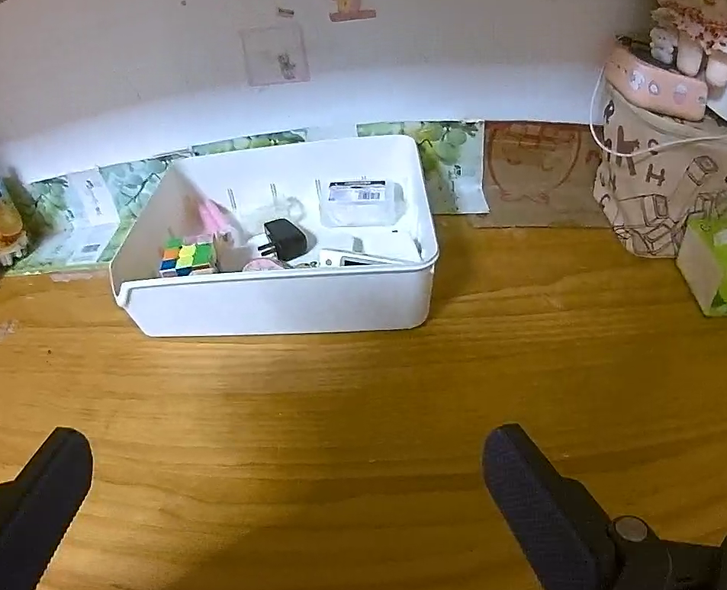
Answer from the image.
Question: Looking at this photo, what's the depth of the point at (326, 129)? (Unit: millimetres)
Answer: 540 millimetres

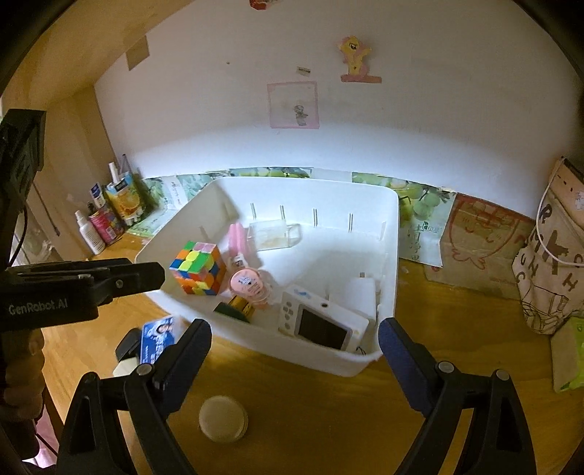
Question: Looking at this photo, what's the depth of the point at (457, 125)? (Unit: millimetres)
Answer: 185 millimetres

